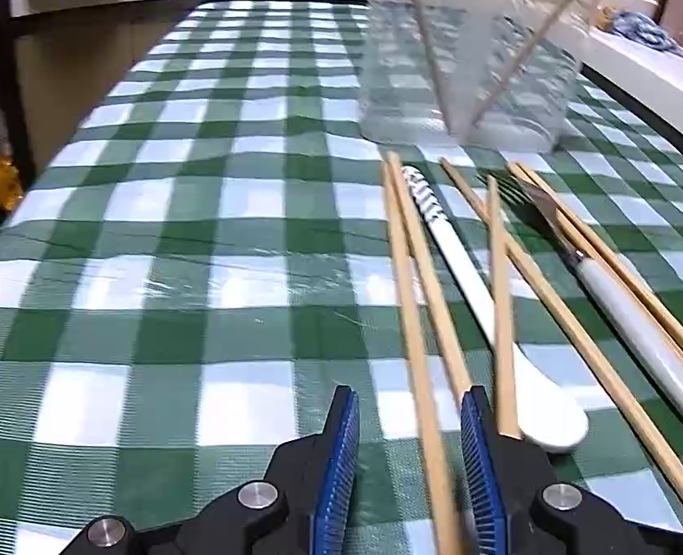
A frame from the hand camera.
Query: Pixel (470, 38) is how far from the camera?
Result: ~27.6 centimeters
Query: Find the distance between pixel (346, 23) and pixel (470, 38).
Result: ~36.4 centimeters
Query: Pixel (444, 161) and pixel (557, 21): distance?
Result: ~12.0 centimeters
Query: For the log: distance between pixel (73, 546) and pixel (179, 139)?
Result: ~26.8 centimeters
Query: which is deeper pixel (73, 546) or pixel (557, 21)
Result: pixel (557, 21)
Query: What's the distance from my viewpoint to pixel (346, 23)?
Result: ~58.5 centimeters
